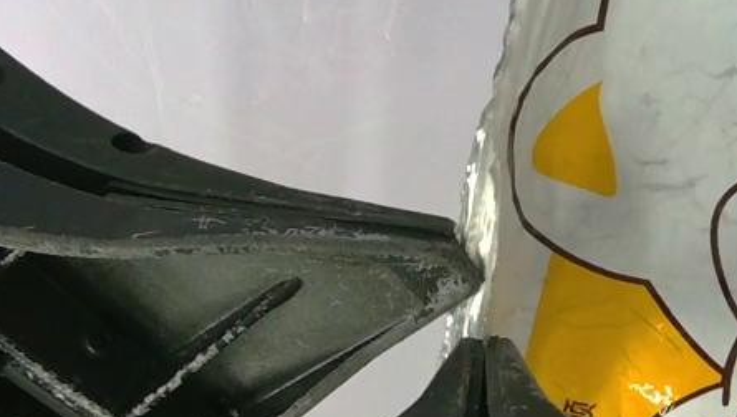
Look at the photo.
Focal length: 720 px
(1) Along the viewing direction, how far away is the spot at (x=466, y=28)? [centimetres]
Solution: 60.0 centimetres
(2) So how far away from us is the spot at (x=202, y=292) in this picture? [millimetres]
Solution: 158 millimetres
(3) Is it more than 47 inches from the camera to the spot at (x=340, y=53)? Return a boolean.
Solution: false
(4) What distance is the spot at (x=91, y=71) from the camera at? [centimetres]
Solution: 54.3 centimetres
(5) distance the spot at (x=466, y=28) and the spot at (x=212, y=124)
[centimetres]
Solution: 21.7 centimetres
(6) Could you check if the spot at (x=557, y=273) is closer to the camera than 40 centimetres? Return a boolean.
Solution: true
